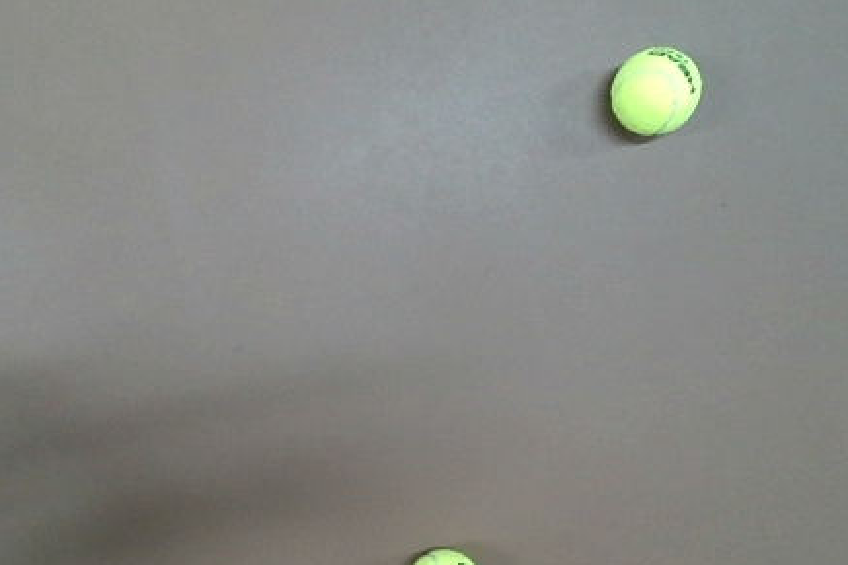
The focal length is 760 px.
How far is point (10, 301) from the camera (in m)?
0.664
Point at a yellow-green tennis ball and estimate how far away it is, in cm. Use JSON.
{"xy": [655, 92], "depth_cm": 57.3}
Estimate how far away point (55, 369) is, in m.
0.674
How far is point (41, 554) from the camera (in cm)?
70.4
